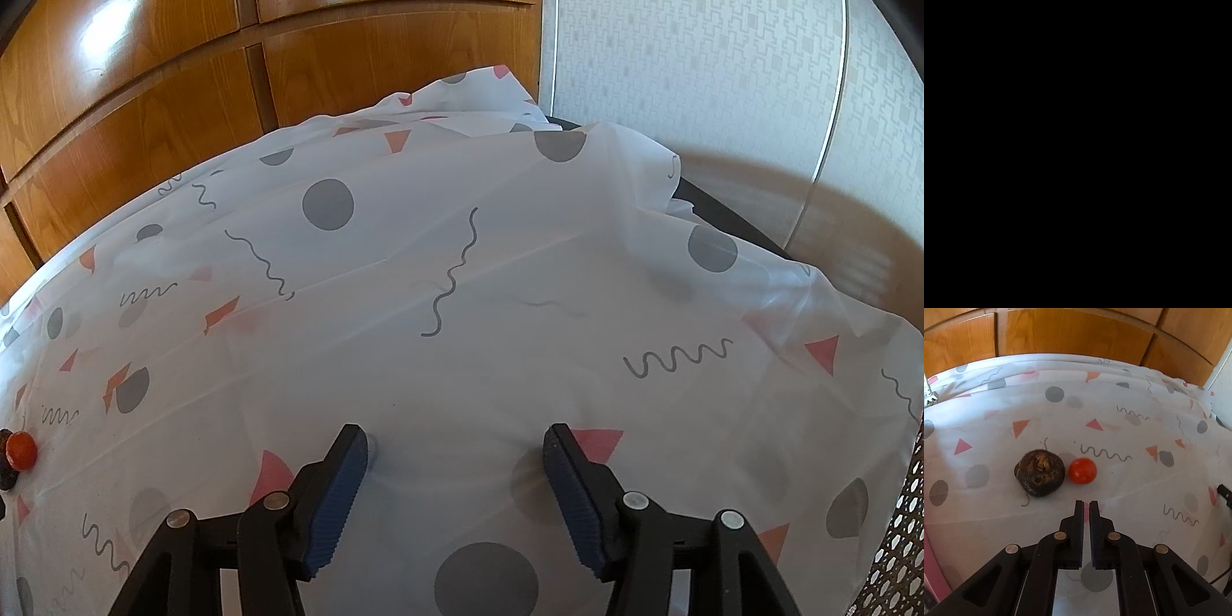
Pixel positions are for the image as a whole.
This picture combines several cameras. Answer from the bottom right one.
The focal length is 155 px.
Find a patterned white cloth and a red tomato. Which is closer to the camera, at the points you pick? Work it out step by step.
Patterned white cloth: pixel (1136, 465), depth ≈ 19.3 cm
Red tomato: pixel (1082, 473), depth ≈ 14.8 cm
Comparison: 14.8 < 19.3
Closer to the camera: red tomato
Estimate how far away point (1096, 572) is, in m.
0.114
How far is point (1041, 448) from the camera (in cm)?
17.6
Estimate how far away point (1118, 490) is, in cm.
16.7
